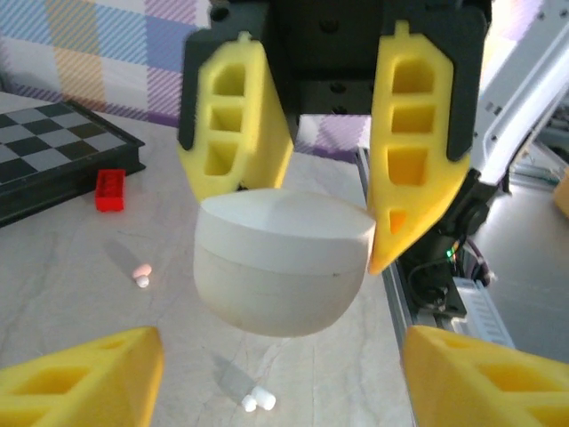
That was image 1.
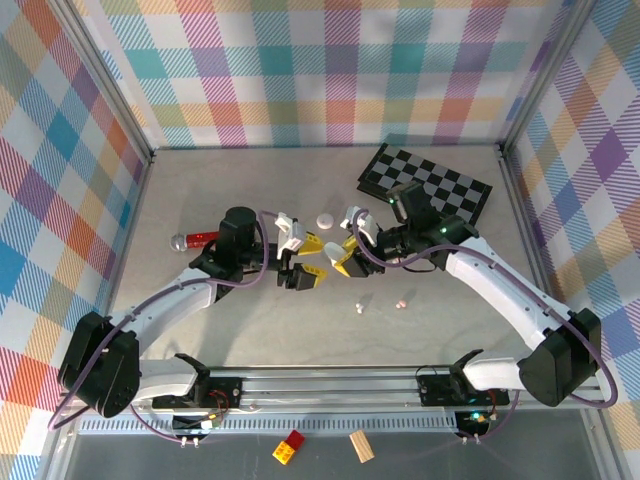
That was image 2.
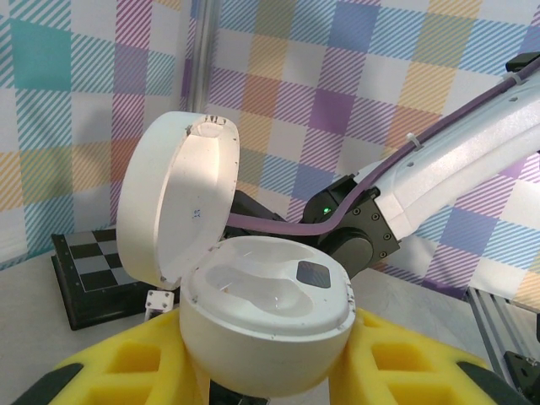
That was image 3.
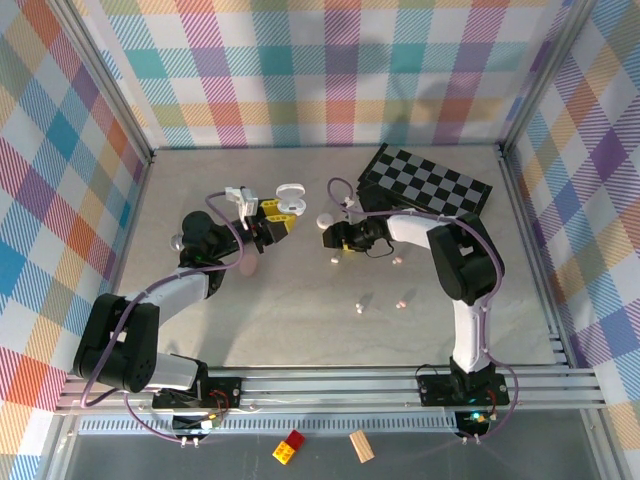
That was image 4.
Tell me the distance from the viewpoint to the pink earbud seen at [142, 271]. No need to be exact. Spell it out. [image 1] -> thirty-six centimetres
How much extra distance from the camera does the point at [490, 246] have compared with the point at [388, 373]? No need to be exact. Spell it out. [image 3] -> sixty-four centimetres
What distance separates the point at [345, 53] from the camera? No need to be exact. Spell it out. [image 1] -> thirteen centimetres
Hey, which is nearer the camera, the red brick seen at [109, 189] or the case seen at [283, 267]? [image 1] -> the case
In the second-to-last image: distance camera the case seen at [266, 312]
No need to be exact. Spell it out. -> six centimetres
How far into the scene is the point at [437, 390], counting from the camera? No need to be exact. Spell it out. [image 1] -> seven centimetres
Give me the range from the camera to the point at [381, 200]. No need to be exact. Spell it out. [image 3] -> twenty-seven centimetres
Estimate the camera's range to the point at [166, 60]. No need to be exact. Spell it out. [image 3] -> seventy-two centimetres
